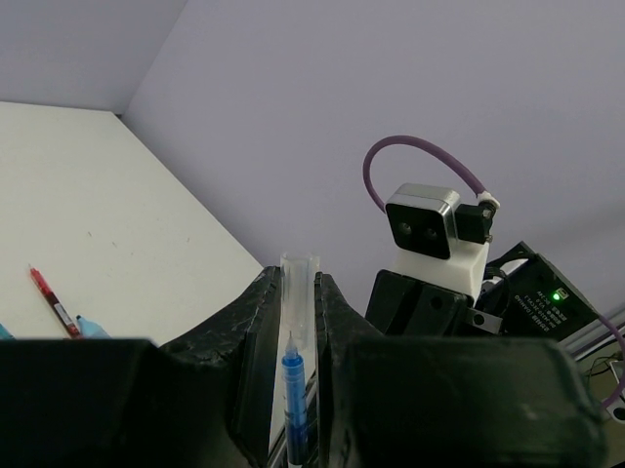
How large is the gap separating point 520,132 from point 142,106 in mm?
784

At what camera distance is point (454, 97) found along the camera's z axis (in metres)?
0.667

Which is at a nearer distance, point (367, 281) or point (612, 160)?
point (612, 160)

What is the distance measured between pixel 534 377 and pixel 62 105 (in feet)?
2.987

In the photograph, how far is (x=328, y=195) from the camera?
2.560ft

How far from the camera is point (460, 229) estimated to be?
23.1 cm

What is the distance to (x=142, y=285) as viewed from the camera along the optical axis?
22.10 inches

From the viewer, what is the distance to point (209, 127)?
2.713 ft

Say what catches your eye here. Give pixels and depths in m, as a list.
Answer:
- red pen (51, 297): 0.447 m

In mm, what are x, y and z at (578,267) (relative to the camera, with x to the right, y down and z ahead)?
(469, 53, 669)

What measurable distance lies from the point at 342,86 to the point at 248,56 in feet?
0.672

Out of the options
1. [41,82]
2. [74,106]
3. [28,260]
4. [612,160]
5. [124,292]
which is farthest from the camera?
[74,106]

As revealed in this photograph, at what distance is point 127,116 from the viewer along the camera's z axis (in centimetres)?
88.5

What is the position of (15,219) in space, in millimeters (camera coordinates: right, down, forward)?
(-387, -23, 494)

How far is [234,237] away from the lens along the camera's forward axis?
34.16 inches

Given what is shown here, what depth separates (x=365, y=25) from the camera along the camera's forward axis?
0.685m

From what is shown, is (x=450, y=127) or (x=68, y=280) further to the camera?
(x=450, y=127)

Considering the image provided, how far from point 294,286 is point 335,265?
0.662 meters
